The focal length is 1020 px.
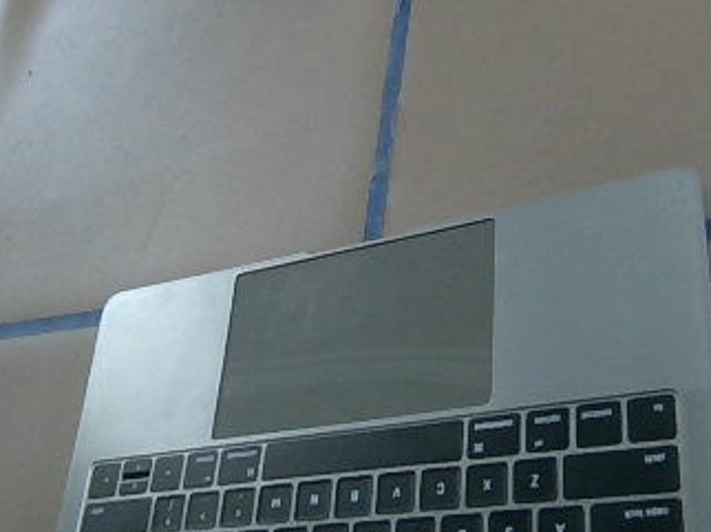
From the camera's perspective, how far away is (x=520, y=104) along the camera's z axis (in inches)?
18.40

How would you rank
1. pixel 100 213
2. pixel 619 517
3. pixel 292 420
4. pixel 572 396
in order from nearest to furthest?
1. pixel 619 517
2. pixel 572 396
3. pixel 292 420
4. pixel 100 213

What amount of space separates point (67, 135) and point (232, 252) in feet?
0.63

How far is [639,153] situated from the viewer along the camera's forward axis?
1.384 feet

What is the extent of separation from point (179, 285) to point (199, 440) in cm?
9.1

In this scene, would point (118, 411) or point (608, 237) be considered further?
point (118, 411)

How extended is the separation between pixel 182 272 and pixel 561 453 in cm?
24.2

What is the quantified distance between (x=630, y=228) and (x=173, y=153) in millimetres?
285

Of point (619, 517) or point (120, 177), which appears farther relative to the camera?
point (120, 177)

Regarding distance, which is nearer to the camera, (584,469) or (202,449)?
(584,469)

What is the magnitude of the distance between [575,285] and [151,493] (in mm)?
211

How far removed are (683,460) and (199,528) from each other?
0.21 meters

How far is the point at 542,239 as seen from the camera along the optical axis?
417mm

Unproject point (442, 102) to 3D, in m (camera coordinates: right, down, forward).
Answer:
(0.042, -0.078, 0.493)

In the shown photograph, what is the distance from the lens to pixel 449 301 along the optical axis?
16.79 inches

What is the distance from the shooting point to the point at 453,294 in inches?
16.79

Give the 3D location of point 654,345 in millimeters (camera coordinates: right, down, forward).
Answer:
(108, 29, 369)

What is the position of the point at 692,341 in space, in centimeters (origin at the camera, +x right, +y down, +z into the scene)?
(12.0, 2.7, 36.3)

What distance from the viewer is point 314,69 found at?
554 mm

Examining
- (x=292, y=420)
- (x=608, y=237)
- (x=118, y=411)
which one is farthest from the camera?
(x=118, y=411)

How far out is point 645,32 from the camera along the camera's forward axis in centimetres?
45.0

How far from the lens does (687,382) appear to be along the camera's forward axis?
1.169 ft

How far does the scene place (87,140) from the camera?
634mm
